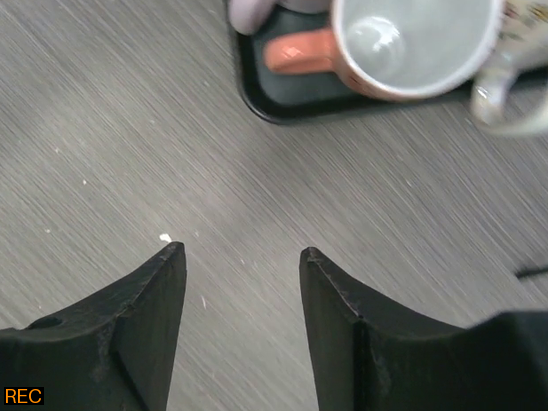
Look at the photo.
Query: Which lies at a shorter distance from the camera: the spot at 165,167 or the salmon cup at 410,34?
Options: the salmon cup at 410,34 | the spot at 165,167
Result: the salmon cup at 410,34
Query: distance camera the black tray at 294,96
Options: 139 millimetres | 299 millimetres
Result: 299 millimetres
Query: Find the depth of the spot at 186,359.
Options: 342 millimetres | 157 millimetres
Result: 342 millimetres
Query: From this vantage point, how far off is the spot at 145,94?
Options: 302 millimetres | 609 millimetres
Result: 302 millimetres
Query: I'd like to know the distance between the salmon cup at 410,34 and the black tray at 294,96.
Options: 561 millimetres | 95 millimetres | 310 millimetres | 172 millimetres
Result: 95 millimetres
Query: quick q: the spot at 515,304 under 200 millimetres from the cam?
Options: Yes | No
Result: No
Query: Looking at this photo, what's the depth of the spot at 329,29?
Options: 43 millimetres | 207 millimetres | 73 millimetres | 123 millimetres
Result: 207 millimetres
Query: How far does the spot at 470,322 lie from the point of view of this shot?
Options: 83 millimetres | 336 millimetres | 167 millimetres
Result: 336 millimetres
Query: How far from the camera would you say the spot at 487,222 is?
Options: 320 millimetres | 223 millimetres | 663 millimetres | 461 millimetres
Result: 320 millimetres
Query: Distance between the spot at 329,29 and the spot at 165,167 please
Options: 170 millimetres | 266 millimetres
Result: 170 millimetres
